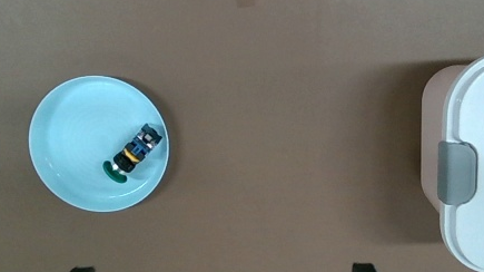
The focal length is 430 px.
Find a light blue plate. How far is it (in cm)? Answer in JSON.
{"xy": [90, 115], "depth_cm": 58.3}
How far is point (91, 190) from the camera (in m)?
0.598
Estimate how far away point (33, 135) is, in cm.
57.3
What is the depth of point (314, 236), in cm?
61.2
